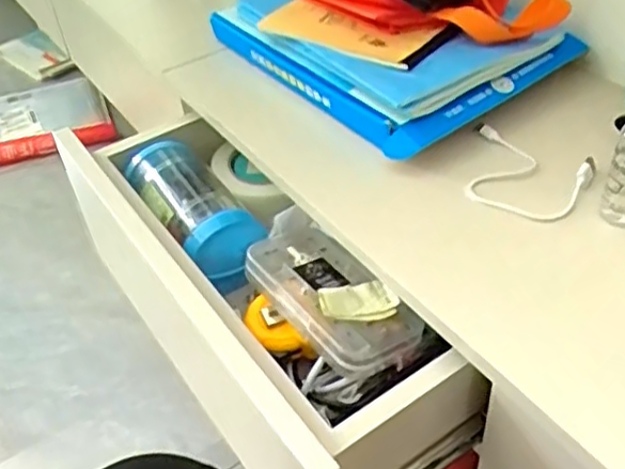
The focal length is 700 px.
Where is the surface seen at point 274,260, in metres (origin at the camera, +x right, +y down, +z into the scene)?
(-0.035, 0.023, 0.635)

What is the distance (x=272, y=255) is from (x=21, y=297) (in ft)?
2.653

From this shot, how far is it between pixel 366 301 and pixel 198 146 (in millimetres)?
350

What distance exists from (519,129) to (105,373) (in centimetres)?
70.0

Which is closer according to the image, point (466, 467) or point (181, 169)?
point (466, 467)

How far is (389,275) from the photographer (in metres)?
0.529

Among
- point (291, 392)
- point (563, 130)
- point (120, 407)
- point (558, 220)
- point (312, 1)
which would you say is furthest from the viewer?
point (120, 407)

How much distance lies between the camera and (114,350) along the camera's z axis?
107.3 centimetres

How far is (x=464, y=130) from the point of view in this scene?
643 mm

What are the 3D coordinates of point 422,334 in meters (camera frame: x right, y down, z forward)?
(0.091, 0.083, 0.575)

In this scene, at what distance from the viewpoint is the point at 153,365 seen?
102.3 cm

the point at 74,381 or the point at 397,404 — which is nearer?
the point at 397,404

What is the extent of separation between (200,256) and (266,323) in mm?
102

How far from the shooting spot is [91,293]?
1176mm

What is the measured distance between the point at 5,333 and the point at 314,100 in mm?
779

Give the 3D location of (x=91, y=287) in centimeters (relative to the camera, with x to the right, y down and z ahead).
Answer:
(-36.8, 8.9, 118.0)

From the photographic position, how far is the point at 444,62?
66.8 cm

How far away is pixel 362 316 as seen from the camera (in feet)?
1.856

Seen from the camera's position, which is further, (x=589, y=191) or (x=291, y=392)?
(x=589, y=191)

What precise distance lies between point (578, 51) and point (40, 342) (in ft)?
3.007

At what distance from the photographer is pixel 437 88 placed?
2.124ft

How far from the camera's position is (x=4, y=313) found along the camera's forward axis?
1.274 metres

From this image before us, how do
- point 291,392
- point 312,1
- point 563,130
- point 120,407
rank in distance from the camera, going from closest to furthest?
1. point 291,392
2. point 563,130
3. point 312,1
4. point 120,407
